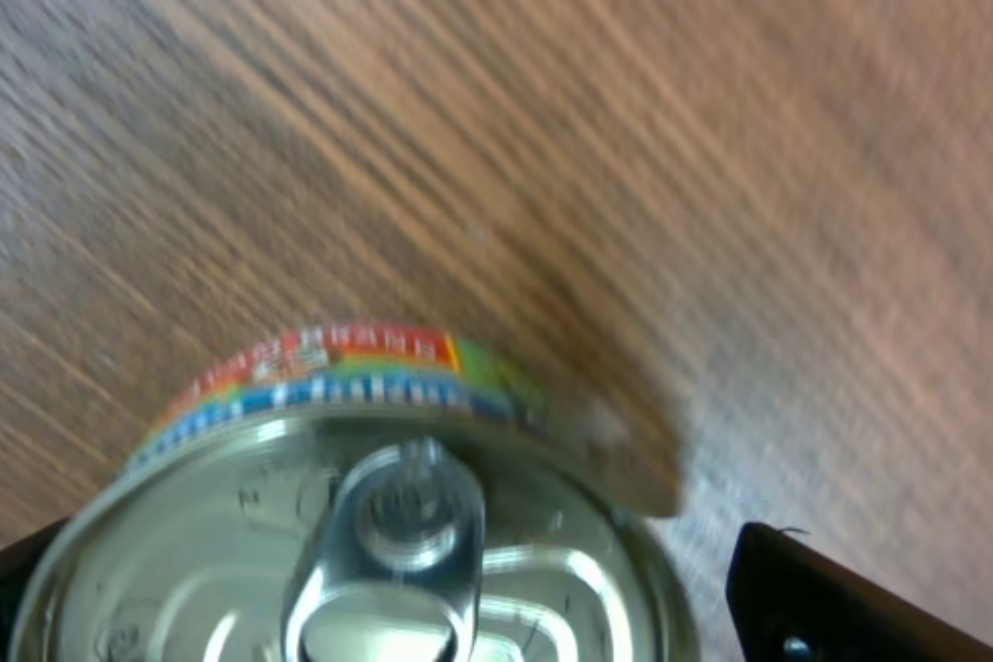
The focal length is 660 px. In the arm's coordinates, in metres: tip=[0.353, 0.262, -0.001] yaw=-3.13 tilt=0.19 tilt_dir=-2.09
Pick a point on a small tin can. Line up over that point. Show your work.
Small tin can: at (354, 523)
Going straight down, the gripper lands at: (406, 518)
Gap right in the image ≈ -0.008 m
Gap up in the image ≈ 0.017 m
Image right, in the arm's axes = (cos(yaw), sin(yaw)) = (cos(-3.13), sin(-3.13)) = (-1.000, -0.012)
Image up, in the arm's axes = (-sin(yaw), cos(yaw)) = (0.012, -1.000)
Move = gap right * image right + gap up * image up = -0.008 * (-1.000, -0.012) + 0.017 * (0.012, -1.000) = (0.008, -0.017) m
Target = tip + move = (0.353, 0.262) + (0.008, -0.017) = (0.361, 0.245) m
Distance to move = sqrt(0.008^2 + (-0.017)^2) = 0.019 m
Lined up already (within 0.02 m)? 0.019 < 0.02, so yes
